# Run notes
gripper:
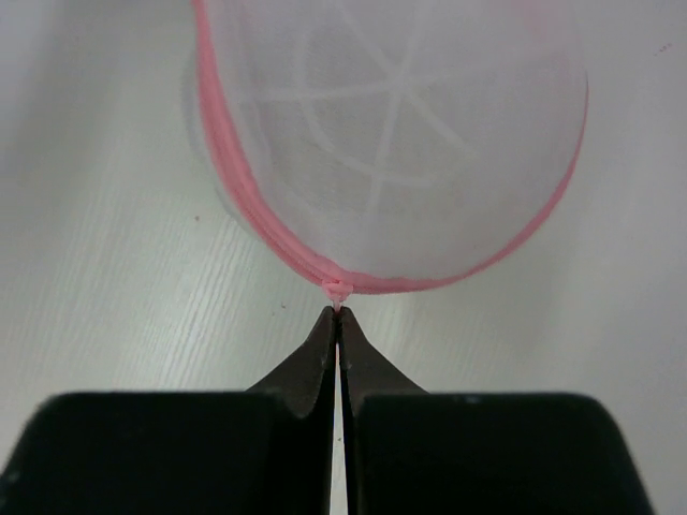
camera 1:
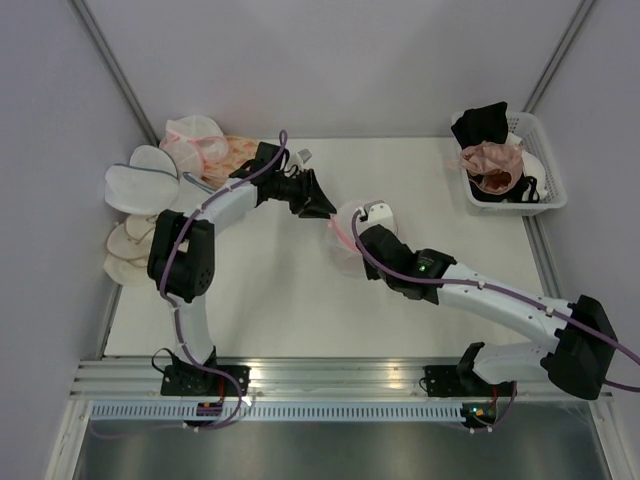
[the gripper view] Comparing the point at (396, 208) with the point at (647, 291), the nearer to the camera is the point at (396, 208).
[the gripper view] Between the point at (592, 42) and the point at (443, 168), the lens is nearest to the point at (443, 168).
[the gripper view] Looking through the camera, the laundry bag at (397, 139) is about 10.0 inches away.
